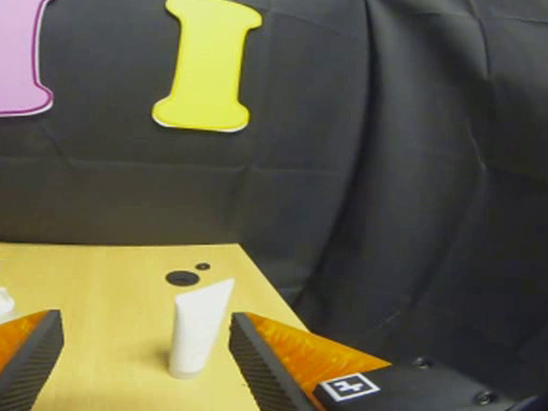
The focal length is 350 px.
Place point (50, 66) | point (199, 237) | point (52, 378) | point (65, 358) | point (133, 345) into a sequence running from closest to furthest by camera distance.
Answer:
point (52, 378) → point (65, 358) → point (133, 345) → point (50, 66) → point (199, 237)

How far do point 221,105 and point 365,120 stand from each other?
340mm

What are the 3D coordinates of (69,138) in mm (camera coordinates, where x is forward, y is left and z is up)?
(447, 305, 118)

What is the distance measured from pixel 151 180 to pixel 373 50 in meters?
0.574

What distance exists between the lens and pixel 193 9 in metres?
0.475

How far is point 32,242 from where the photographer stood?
49.4 centimetres

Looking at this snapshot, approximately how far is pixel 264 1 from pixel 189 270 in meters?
0.562

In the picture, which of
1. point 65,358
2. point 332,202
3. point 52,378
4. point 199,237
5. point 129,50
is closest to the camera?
point 52,378

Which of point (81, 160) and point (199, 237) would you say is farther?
point (199, 237)

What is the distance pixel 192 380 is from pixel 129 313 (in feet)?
0.476

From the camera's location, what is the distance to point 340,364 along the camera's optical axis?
0.353 ft

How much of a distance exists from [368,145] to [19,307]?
0.720 meters

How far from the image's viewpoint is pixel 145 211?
564 mm

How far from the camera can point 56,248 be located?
20.04 inches

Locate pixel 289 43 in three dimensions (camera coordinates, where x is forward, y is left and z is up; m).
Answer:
(0.583, -0.053, 0.333)

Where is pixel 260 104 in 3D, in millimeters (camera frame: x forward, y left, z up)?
(586, 15, 199)

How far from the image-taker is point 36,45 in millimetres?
369

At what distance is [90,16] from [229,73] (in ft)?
0.825

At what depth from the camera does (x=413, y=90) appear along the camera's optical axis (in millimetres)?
661

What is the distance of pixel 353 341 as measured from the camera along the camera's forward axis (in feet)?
2.478

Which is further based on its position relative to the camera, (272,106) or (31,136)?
(272,106)

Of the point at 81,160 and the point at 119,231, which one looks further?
the point at 119,231

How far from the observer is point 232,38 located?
521 millimetres
